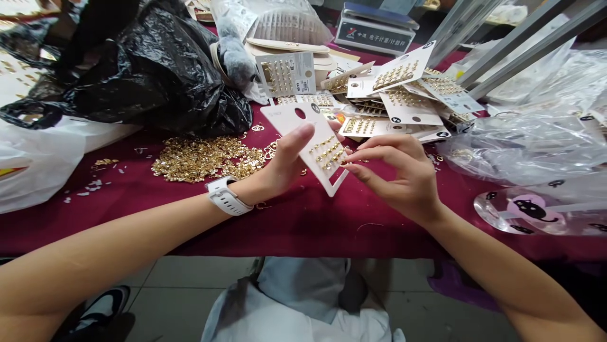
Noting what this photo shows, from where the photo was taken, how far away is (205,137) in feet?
0.754

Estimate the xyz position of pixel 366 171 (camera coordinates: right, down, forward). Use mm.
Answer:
(56, 1, 141)

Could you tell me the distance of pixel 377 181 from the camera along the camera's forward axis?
0.141 m

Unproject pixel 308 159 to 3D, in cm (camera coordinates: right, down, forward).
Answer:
(0.1, -1.2, 12.1)

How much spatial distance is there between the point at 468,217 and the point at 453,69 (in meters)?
0.504

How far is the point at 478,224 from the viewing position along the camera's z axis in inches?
8.96

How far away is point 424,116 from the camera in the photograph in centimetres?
23.3

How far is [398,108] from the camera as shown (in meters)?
0.237

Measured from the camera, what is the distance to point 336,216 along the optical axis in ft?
0.653

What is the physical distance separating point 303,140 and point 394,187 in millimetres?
102

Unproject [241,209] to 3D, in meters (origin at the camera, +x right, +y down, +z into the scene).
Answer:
(-0.064, 0.050, 0.145)

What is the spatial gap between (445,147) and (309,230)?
0.325m

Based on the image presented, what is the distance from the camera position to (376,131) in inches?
10.21

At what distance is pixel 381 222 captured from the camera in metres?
0.204

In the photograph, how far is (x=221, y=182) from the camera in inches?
5.66
